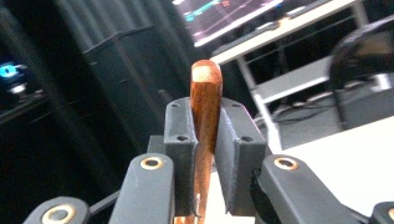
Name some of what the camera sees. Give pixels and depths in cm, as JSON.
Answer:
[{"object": "handle", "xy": [203, 103], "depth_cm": 9.3}]

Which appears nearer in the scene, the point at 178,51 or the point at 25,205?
the point at 25,205

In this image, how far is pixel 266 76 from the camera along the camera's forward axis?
2150 millimetres

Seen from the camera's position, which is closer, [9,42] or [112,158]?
[9,42]

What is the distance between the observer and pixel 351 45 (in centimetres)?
65.6

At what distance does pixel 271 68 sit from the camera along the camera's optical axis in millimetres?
2118

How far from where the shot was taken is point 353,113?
3.245ft

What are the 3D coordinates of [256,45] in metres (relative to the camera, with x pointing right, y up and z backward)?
(0.321, 0.363, -1.496)

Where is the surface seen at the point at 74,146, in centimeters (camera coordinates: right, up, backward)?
(-71.1, -19.9, -152.4)

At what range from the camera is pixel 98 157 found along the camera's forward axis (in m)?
1.600

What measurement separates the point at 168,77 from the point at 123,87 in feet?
1.568

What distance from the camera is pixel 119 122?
1592 mm

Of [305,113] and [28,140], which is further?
[305,113]

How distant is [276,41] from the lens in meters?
2.032

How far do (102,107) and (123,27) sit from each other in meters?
1.001

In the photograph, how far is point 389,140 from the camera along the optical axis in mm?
534

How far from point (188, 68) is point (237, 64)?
41.7 centimetres

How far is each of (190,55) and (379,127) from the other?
5.986ft
